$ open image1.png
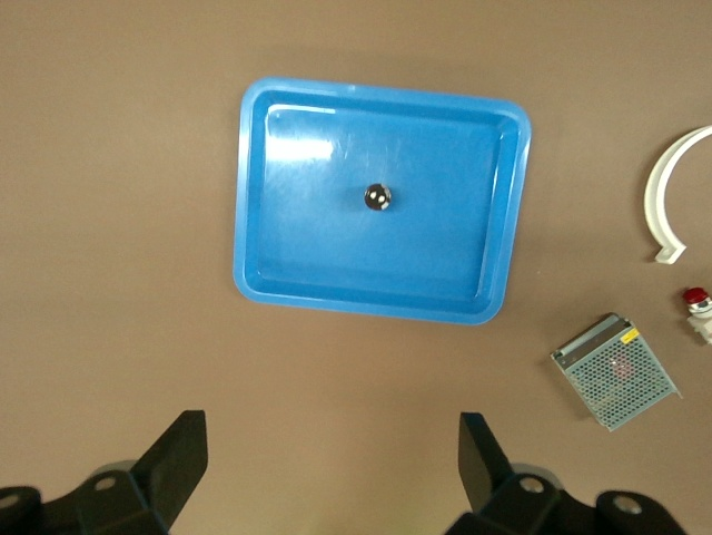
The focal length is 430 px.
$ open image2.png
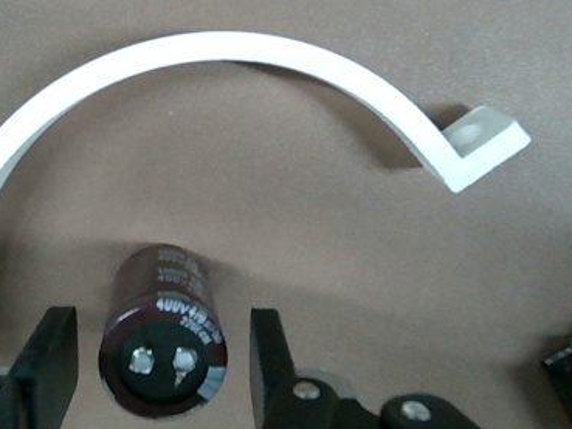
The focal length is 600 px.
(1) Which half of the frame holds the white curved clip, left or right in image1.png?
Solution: Right
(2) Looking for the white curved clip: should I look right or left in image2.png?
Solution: Left
